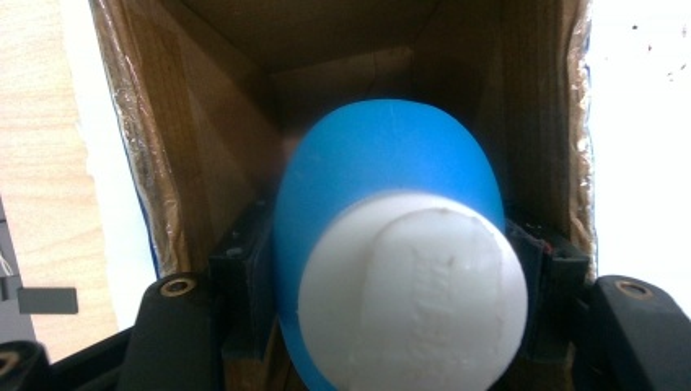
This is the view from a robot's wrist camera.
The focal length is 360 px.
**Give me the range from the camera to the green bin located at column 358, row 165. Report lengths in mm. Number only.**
Green bin not visible

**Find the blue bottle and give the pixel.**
column 383, row 178

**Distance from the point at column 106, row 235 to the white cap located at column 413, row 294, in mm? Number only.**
277

